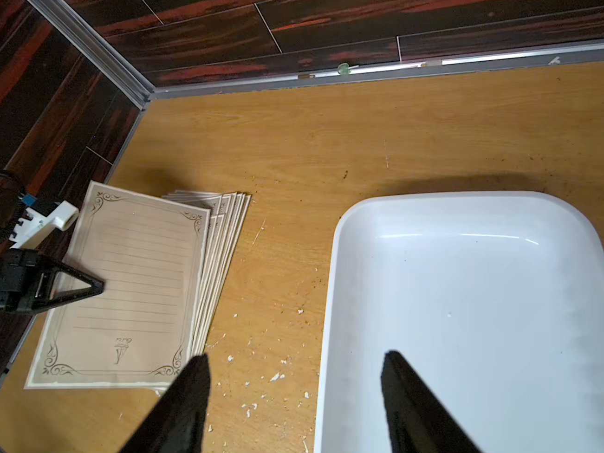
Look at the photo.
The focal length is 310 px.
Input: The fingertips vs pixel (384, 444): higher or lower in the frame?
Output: The fingertips are higher in the frame.
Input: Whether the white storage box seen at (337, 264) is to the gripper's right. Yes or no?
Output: Yes
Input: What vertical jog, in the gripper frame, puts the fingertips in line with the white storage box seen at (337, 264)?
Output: Move the gripper 147 mm down.
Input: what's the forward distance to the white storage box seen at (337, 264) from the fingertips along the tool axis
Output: It's 232 mm.
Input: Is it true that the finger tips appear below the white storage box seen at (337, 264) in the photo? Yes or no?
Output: Yes.
